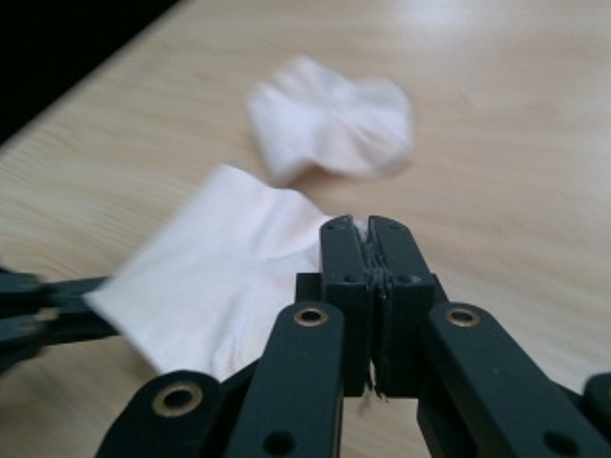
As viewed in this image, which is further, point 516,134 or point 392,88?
point 392,88

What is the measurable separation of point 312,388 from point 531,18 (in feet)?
1.088

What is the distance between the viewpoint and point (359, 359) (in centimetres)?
8.0

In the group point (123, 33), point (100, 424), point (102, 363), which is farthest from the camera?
point (123, 33)

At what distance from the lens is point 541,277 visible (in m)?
0.172

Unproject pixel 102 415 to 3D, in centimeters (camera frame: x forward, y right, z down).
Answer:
(20.2, -9.7, 8.9)

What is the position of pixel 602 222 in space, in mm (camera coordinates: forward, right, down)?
(178, 133, -3)

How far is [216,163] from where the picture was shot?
30.2 cm

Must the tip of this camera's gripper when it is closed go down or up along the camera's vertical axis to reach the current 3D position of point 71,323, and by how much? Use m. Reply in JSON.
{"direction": "down", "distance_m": 0.032}

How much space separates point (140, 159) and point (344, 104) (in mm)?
176

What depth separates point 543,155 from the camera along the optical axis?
0.693ft

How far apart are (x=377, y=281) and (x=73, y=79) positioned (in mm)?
596

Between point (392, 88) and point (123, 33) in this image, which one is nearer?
point (392, 88)

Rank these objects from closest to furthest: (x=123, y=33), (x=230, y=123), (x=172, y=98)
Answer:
(x=230, y=123)
(x=172, y=98)
(x=123, y=33)

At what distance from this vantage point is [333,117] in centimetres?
25.5

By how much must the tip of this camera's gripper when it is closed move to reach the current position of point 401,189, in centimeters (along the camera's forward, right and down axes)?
(11.7, 3.9, -3.0)

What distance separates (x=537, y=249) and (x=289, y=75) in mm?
183

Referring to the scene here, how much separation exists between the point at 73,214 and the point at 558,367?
1.060 ft

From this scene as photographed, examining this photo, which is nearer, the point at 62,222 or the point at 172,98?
the point at 62,222

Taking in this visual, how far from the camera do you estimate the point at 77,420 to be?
0.204 metres

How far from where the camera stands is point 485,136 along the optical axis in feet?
0.763

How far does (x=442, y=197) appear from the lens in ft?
0.709

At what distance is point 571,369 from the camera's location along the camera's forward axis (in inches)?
5.81

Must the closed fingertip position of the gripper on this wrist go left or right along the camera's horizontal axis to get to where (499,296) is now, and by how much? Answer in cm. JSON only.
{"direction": "right", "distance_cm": 6.9}

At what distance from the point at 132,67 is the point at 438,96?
0.350 meters

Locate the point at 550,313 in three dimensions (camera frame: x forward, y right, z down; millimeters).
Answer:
(162, 99, 34)

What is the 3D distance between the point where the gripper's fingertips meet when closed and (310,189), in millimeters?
144
